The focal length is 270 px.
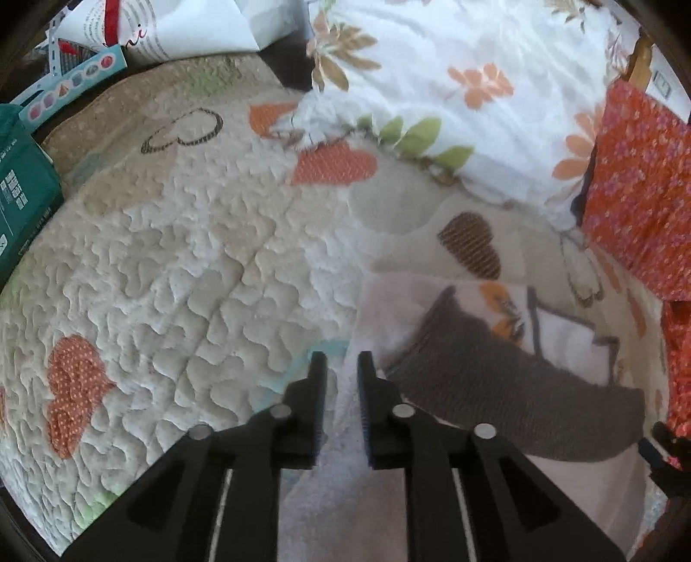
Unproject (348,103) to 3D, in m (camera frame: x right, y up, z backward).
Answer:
(0.007, 0.209, -0.245)

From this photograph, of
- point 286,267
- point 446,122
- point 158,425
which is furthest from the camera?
point 446,122

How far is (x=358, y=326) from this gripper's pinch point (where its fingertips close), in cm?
3.7

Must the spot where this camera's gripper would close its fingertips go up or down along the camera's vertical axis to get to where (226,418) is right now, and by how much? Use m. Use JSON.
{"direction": "down", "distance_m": 0.038}

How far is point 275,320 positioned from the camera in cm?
16.5

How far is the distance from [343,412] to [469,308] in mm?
117

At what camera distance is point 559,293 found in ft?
0.714

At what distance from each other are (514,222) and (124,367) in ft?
1.254

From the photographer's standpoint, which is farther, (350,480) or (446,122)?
(446,122)

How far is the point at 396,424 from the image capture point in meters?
0.068

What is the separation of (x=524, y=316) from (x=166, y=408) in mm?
270

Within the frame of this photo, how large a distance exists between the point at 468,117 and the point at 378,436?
0.976 feet

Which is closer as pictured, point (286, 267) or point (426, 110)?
point (286, 267)

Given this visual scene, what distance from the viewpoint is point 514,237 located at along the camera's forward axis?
24.3 cm

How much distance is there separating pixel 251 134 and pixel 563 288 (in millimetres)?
394

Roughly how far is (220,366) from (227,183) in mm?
161

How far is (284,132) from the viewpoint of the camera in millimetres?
251

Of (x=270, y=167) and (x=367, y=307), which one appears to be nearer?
(x=367, y=307)

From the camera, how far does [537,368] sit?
0.165 meters

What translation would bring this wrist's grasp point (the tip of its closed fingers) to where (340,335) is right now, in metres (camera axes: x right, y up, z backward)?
(-0.001, 0.005, -0.038)

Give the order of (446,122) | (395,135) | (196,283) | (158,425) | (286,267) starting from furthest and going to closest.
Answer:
(395,135), (446,122), (286,267), (196,283), (158,425)

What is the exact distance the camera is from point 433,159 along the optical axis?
0.844ft

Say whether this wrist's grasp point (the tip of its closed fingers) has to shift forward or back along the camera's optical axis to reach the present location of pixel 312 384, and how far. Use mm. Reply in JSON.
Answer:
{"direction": "back", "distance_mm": 41}

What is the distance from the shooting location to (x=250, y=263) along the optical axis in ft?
0.588

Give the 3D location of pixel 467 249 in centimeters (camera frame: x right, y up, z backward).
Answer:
(11.5, 3.7, -22.4)

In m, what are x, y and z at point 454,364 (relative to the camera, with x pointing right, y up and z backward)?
(0.074, -0.049, -0.158)

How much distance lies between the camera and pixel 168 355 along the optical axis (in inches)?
5.31
